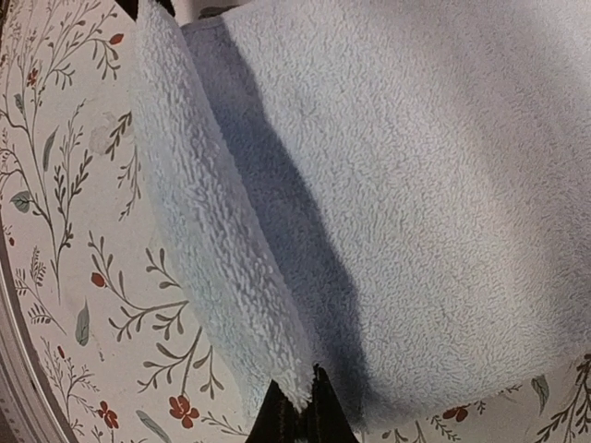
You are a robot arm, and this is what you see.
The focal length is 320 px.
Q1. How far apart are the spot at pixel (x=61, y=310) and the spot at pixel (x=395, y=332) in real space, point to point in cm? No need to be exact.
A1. Best guess: 18 centimeters.

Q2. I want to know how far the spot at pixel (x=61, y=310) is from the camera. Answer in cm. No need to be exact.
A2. I'd estimate 14 centimeters.

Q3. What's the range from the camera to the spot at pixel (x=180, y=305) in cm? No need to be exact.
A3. Close to 12 centimeters.

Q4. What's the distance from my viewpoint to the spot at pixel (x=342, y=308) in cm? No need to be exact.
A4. Close to 10 centimeters.

